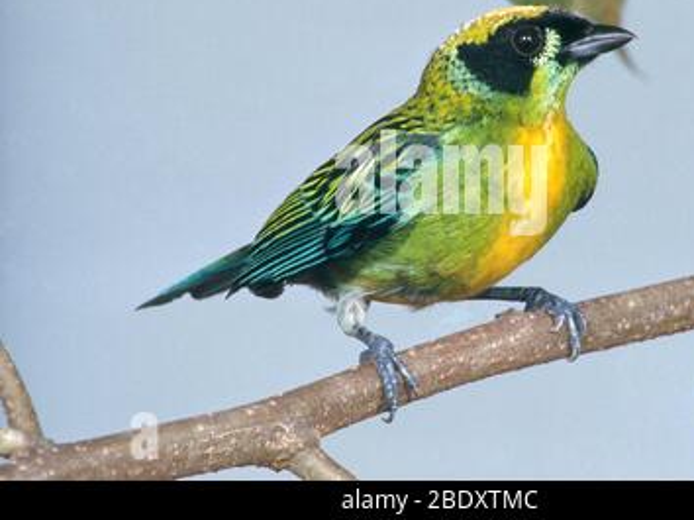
How far is the green and gold tanager from where the picture was taken?

The camera is 46.1 cm from the green and gold tanager.

How far off is the spot at pixel (510, 118) from whoever took this picture?

Somewhere near 47.3 cm.

Calculate the distance from the spot at pixel (510, 118) to the green and gold tanager located at (440, 234).

Approximately 3.1 cm.

Tell me the distance from the camera to the spot at pixel (406, 222).

The spot at pixel (406, 222) sits about 46.5 cm away.

Let me know the depth of the spot at pixel (504, 34).

I'd say 47.2 cm.

For this image, determine the depth of the spot at pixel (420, 163).

About 46.9 cm.

Say how far the spot at pixel (420, 163) is from the spot at pixel (504, 34).

It's about 3.2 cm.

